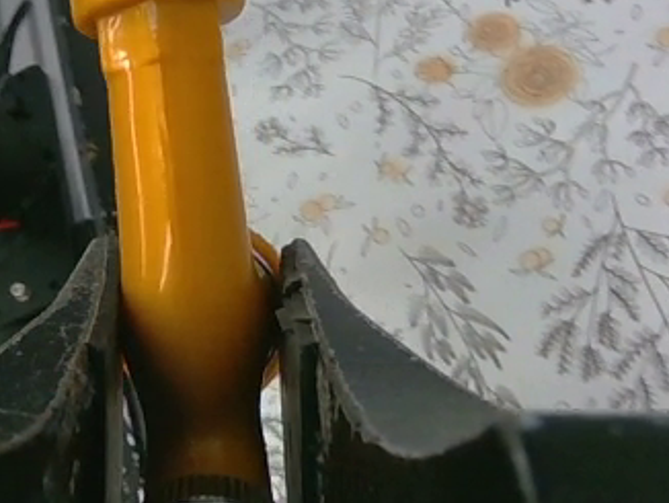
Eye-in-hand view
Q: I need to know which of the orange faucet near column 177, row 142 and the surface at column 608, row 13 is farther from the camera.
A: The surface at column 608, row 13 is the more distant one.
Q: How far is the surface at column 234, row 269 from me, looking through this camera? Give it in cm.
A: Roughly 11.8 cm.
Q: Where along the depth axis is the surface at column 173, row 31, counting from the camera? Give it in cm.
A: It's about 11.6 cm away.
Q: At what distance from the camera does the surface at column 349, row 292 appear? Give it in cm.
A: Roughly 40.8 cm.
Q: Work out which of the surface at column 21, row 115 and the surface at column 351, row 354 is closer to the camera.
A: That's the surface at column 351, row 354.
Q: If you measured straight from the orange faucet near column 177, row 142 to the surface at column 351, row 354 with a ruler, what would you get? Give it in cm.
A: Roughly 4.3 cm.
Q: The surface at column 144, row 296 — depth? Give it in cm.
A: The depth is 11.5 cm.
